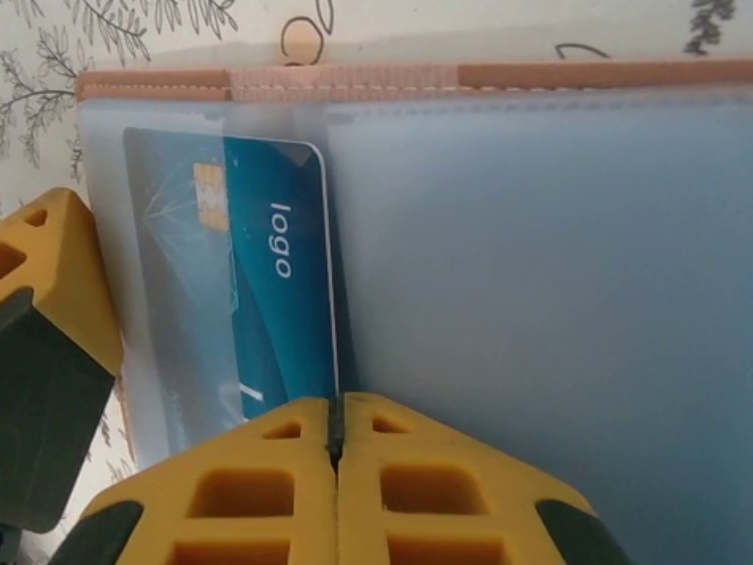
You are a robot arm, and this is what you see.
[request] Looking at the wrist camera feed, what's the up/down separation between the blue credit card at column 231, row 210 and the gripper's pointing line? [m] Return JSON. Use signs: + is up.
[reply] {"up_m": 0.024}
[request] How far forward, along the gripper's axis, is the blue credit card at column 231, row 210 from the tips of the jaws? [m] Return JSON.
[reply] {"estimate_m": 0.025}
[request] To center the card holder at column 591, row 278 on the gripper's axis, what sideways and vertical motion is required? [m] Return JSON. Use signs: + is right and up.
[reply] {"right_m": 0.029, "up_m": 0.032}
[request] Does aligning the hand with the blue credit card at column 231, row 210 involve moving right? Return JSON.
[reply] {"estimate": false}
